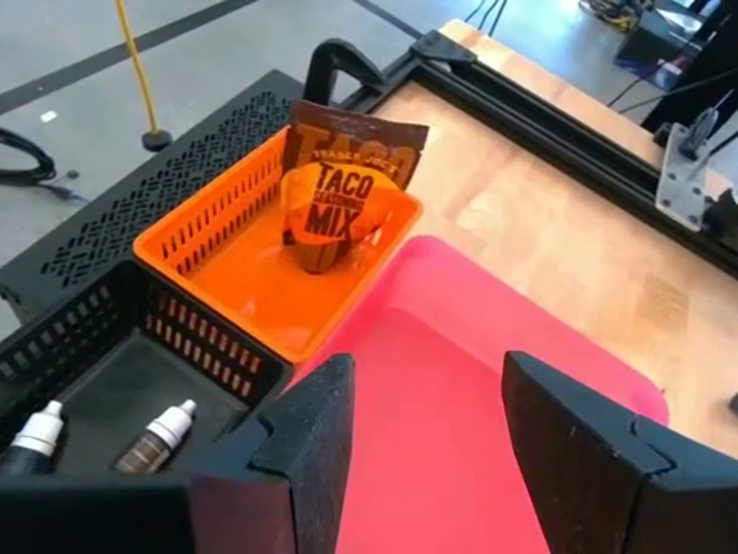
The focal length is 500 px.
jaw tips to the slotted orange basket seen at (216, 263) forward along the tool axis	21.6 cm
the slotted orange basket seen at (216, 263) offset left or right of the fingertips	left 11.9 cm
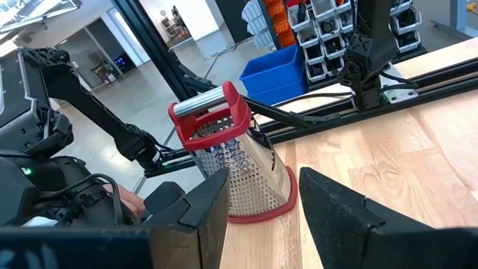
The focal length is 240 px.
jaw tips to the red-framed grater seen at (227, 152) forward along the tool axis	24.4 cm
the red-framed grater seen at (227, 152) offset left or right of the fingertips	left 3.1 cm
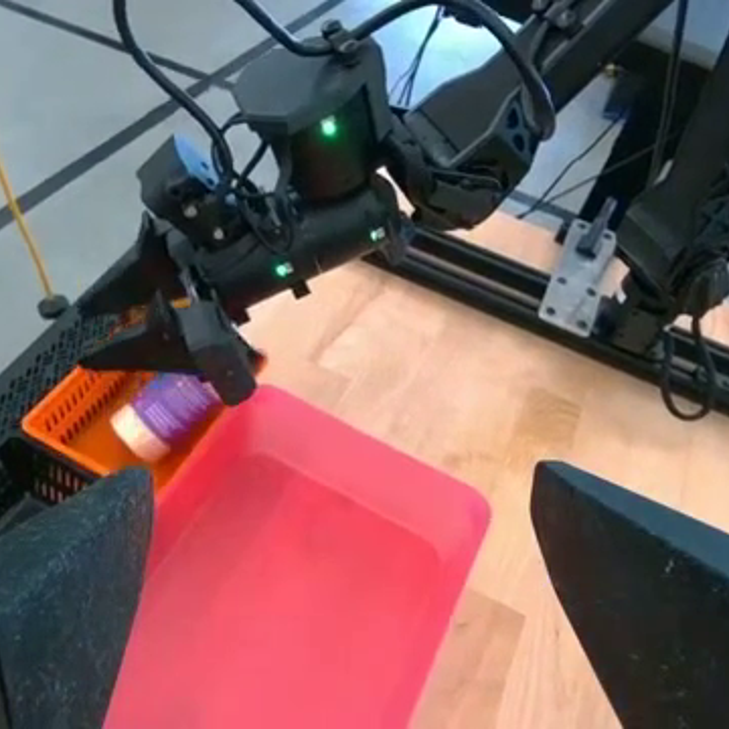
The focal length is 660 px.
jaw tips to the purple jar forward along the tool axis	32.6 cm
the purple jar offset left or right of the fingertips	left 9.1 cm
